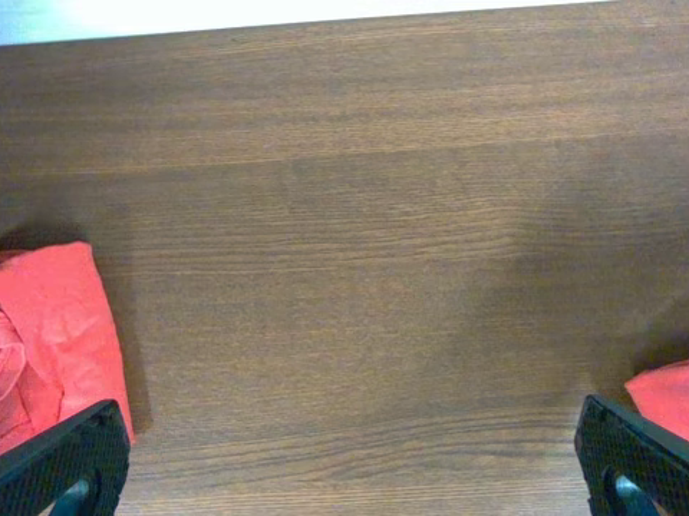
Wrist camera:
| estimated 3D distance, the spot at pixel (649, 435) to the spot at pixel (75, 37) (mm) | 566 |
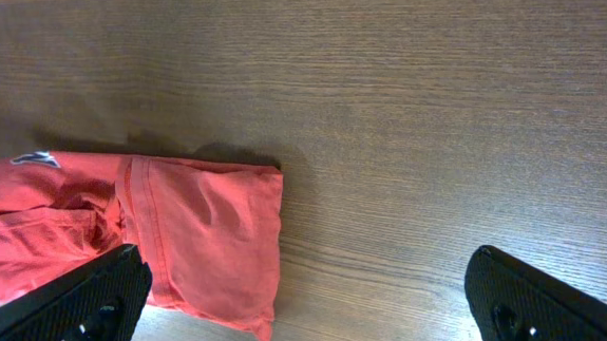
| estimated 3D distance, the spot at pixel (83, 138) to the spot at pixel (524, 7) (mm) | 474 |
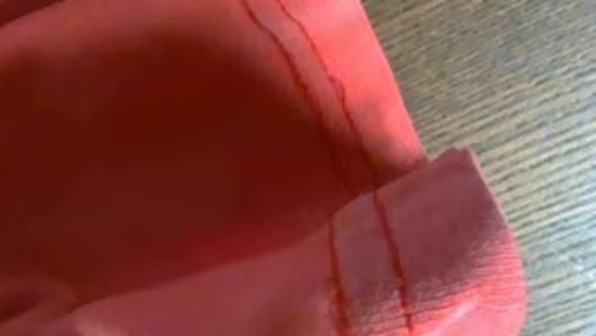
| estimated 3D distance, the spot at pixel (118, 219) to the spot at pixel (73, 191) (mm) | 13 |
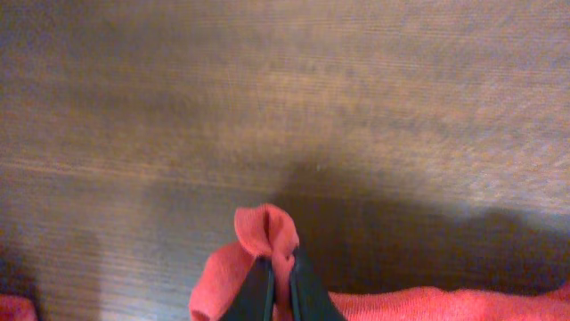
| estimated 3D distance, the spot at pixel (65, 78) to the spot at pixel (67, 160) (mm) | 49 |
